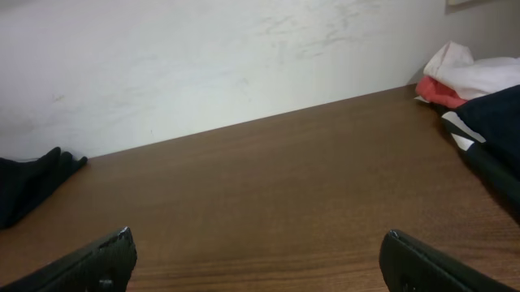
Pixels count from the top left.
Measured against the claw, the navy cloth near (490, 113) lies right.
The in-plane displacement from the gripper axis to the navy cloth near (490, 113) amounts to 30.2 cm right and 3.2 cm down.
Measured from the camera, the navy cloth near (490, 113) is 34.1 cm away.
